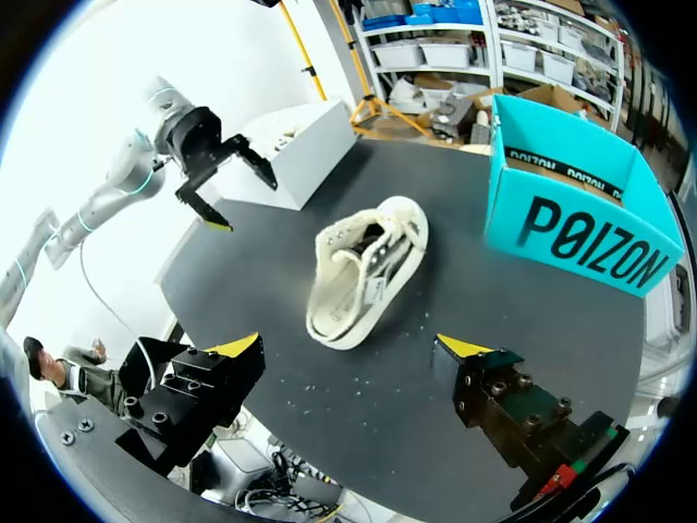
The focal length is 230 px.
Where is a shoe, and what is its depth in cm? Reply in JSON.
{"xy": [368, 253], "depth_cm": 25.7}
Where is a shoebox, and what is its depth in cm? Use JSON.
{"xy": [306, 138], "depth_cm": 44.8}
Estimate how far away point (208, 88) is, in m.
1.020
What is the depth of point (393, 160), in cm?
50.5
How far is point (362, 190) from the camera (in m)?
0.477
